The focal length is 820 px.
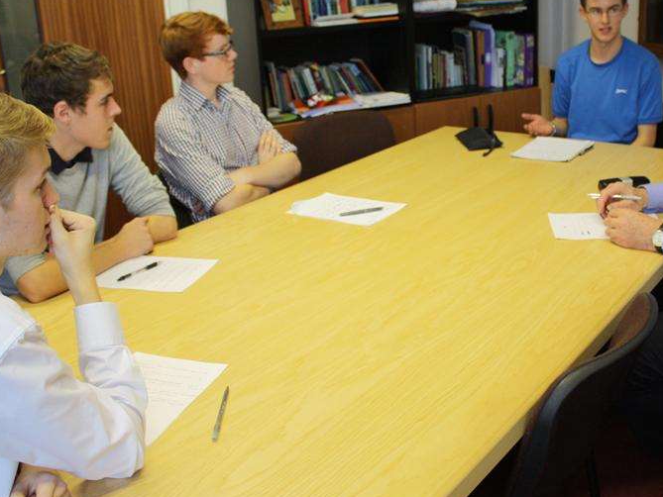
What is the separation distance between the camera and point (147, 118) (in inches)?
161

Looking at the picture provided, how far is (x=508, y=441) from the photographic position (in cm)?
136

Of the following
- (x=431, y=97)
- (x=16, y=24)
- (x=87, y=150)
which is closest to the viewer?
(x=87, y=150)

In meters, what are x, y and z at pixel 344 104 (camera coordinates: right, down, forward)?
(0.07, -0.77, 4.35)

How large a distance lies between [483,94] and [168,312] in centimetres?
319

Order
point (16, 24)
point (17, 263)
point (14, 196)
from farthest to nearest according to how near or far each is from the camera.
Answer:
point (16, 24) > point (17, 263) > point (14, 196)

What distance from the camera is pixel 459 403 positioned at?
1430 millimetres

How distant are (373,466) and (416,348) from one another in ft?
1.27

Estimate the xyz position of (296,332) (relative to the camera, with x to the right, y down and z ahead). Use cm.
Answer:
(-7, 18, 174)

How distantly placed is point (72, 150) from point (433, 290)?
1.11 meters

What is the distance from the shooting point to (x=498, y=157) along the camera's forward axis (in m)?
2.97

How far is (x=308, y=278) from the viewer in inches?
79.4

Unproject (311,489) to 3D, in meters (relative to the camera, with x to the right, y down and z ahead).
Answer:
(-0.03, 0.36, 1.24)

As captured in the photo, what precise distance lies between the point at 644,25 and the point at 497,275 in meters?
3.02

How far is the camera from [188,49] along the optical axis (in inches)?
112

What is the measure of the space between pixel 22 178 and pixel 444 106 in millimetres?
3542

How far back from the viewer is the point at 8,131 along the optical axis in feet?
3.97

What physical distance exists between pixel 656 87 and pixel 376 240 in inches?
65.4

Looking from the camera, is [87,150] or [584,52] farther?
[584,52]

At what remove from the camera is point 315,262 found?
83.3 inches

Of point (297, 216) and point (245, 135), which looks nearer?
point (297, 216)

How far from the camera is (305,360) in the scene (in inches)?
63.7

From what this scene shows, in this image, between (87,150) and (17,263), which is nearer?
(17,263)
